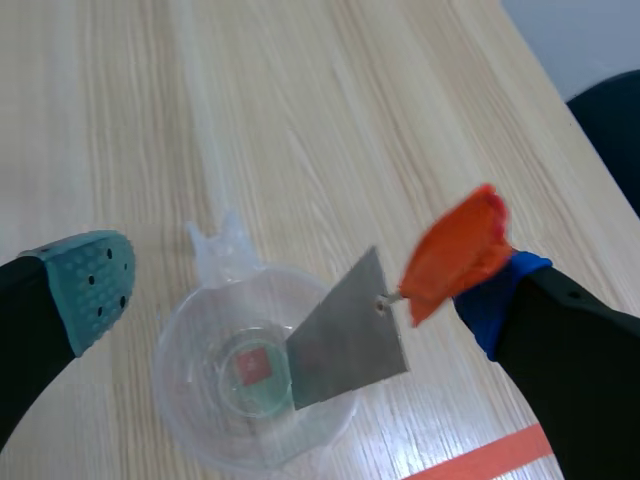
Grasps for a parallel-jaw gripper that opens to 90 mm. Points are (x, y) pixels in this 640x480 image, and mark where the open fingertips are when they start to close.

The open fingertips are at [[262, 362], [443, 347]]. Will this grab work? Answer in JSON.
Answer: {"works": false, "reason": "blocked"}

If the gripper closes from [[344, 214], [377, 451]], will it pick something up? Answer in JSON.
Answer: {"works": true}

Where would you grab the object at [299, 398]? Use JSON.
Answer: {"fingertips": [[294, 284], [446, 393]]}

